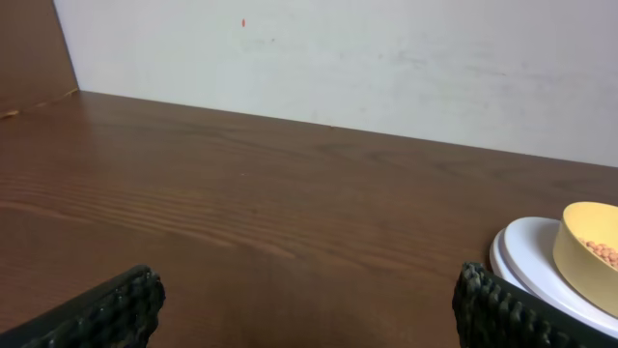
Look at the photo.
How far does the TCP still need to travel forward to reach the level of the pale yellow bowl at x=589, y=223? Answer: about 0.190 metres
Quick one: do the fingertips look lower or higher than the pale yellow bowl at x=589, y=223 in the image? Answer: lower
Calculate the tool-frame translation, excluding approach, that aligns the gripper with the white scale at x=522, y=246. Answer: right 0.214 metres and down 0.132 metres
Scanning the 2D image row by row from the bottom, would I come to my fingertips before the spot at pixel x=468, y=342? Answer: no
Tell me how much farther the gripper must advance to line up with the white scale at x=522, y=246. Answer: about 0.181 metres
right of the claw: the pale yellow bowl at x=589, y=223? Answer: yes
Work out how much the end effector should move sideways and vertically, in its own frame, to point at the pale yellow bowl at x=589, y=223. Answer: right 0.281 metres and down 0.111 metres
